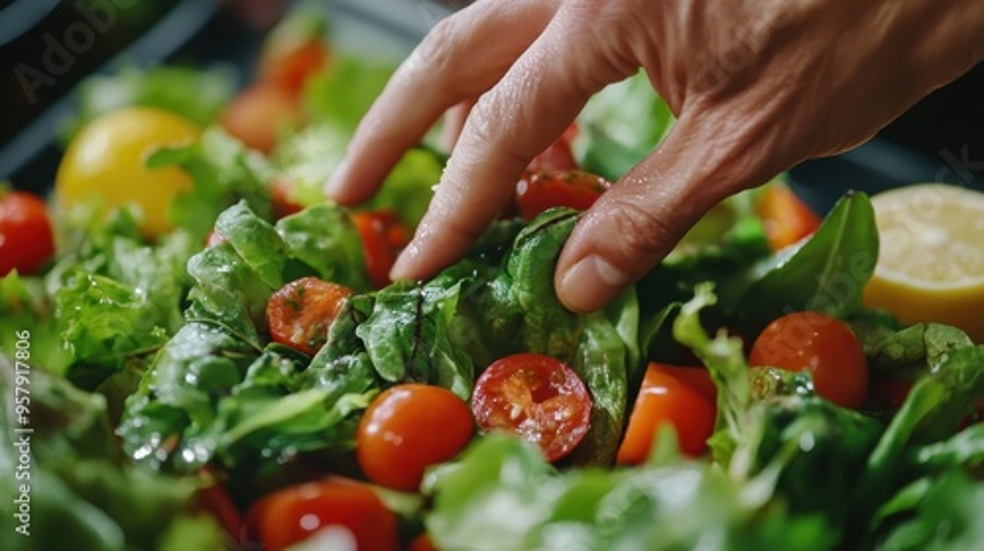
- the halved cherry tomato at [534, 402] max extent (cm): 3.0
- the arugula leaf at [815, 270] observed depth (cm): 49.0
